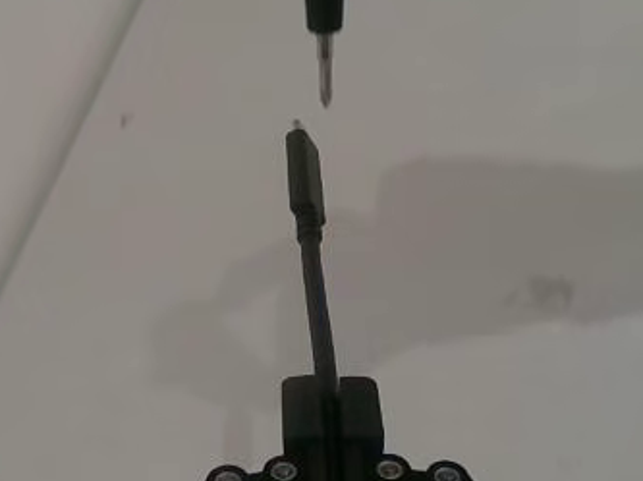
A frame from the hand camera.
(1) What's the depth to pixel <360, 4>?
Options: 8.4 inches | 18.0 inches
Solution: 18.0 inches
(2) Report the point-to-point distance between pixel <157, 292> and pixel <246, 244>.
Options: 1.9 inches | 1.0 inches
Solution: 1.9 inches
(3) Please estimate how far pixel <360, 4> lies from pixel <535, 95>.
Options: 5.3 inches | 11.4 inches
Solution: 5.3 inches
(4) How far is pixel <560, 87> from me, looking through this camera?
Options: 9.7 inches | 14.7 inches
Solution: 14.7 inches
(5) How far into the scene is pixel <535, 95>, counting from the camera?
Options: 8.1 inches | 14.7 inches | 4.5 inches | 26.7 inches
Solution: 14.7 inches
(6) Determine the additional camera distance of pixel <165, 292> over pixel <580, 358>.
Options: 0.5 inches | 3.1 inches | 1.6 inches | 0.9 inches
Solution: 3.1 inches
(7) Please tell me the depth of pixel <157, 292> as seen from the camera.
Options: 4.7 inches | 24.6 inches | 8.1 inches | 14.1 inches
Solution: 14.1 inches
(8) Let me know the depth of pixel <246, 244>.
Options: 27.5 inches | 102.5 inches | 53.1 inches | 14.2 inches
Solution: 14.2 inches
